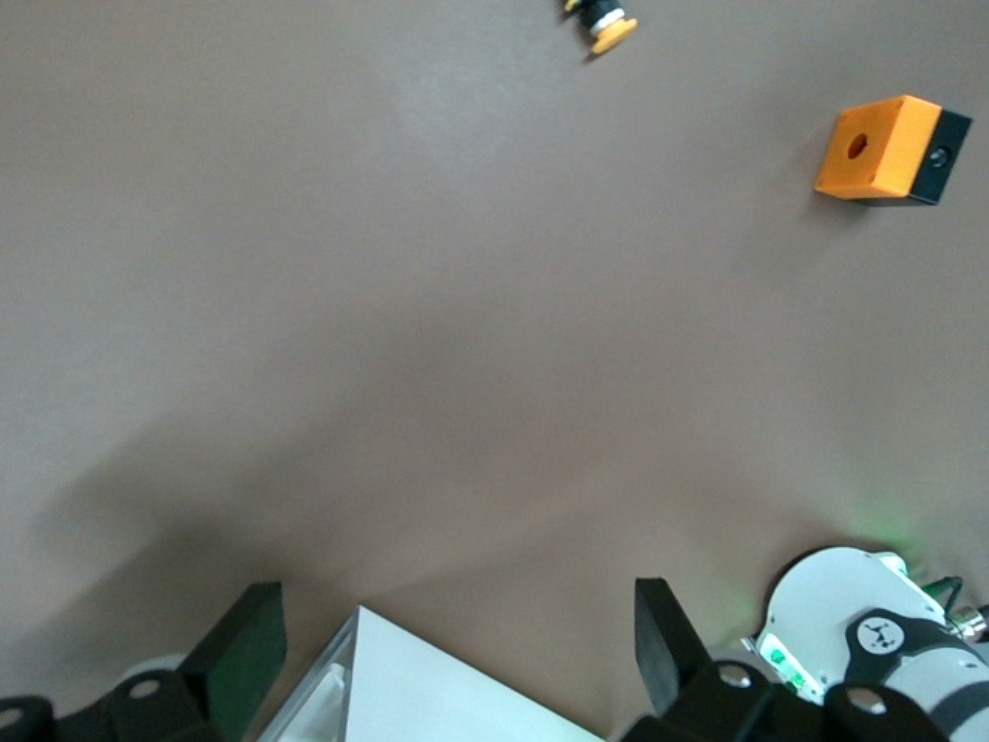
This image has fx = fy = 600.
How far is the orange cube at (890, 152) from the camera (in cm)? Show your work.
Physical size ≈ 9.8 cm
Edge pixels: (834, 132), (950, 175)
Size in the image = √((950 − 834)² + (175 − 132)²) = 124 px
Depth = focal length × physical size ÷ size in the image = 600 × 9.8 ÷ 124 = 47.4 cm
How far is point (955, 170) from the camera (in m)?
0.56
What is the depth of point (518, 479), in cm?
58.2
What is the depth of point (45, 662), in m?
0.56
